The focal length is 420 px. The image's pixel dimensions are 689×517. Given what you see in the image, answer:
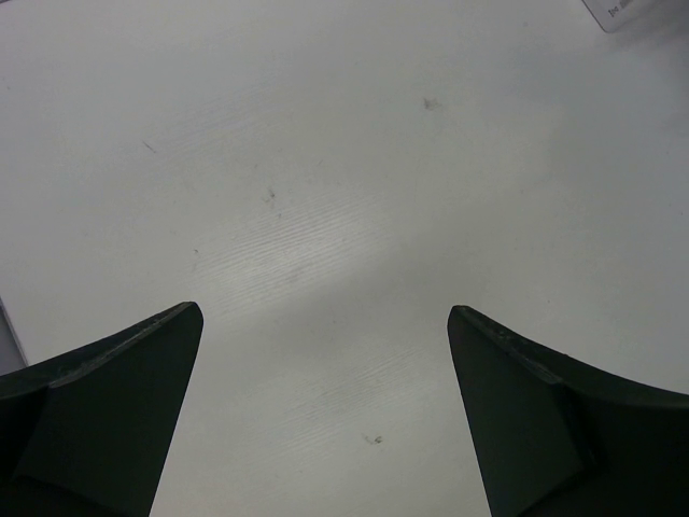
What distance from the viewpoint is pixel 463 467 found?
44.1cm

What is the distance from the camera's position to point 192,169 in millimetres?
429

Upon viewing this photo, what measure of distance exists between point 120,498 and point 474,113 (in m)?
0.458

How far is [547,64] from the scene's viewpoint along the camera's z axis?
0.456 meters

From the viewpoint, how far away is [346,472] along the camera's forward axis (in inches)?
17.04

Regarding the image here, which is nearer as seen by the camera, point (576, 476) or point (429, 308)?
point (576, 476)

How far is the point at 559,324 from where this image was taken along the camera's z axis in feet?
1.479

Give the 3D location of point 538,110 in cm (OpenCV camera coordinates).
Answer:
(21.6, -16.8, 45.4)

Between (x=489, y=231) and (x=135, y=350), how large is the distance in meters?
0.408

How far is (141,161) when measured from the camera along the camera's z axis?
42.6 cm

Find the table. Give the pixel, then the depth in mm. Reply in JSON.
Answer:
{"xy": [322, 161], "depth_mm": 438}

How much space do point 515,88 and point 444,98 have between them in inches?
3.16

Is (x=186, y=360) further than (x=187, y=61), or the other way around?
(x=187, y=61)

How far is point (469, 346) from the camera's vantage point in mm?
127

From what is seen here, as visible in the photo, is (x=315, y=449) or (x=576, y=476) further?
(x=315, y=449)

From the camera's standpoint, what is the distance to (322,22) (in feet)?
1.444

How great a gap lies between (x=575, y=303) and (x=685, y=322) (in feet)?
0.424

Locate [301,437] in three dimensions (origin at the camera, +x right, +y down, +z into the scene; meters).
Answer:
(-0.039, 0.177, 0.431)
